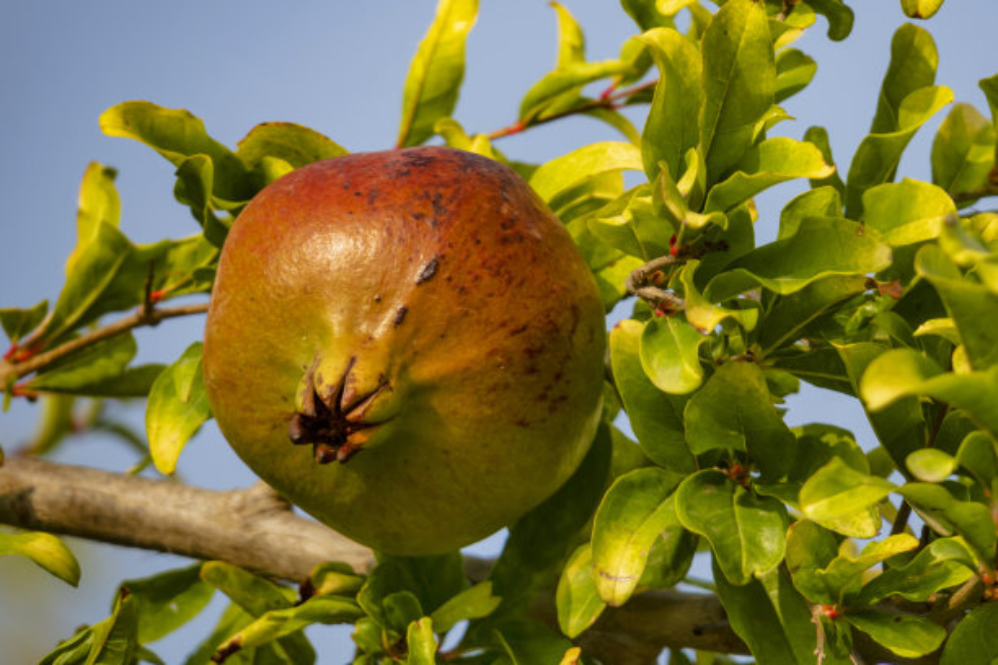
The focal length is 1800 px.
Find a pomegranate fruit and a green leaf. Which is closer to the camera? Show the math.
Pomegranate fruit: at (406, 346), depth ≈ 34.0 cm
Green leaf: at (547, 535), depth ≈ 40.5 cm
Compare the depths: 34.0 < 40.5
Closer to the camera: pomegranate fruit
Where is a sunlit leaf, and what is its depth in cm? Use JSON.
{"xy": [803, 259], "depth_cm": 35.2}
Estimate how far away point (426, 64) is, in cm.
45.9
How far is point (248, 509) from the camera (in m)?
0.460
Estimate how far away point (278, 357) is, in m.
0.347
